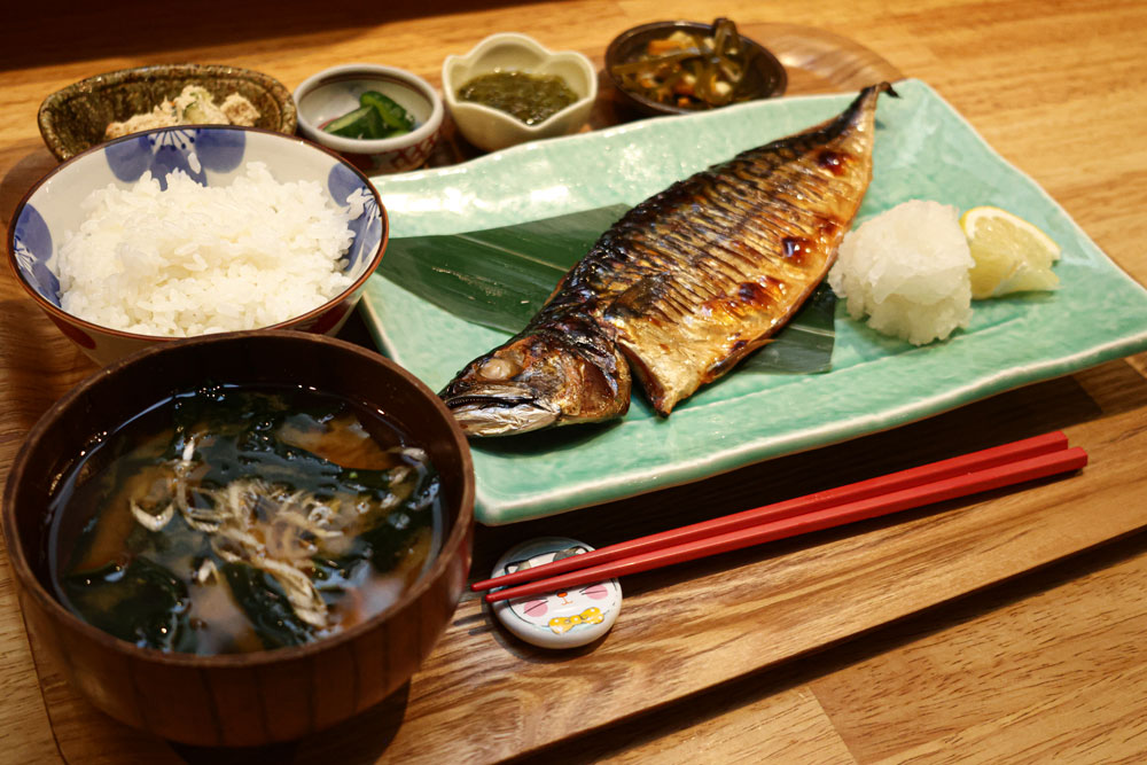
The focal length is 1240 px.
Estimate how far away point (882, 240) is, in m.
0.51
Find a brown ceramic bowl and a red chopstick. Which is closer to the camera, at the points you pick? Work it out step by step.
Brown ceramic bowl: pixel (148, 92), depth ~ 51.5 cm
Red chopstick: pixel (800, 520), depth ~ 42.3 cm
Comparison: 42.3 < 51.5
Closer to the camera: red chopstick
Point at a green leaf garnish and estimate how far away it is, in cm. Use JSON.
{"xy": [540, 264], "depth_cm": 50.7}
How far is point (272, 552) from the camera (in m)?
0.33
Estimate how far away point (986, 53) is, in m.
0.71
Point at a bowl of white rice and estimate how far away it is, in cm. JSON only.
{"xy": [197, 239], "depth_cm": 42.2}
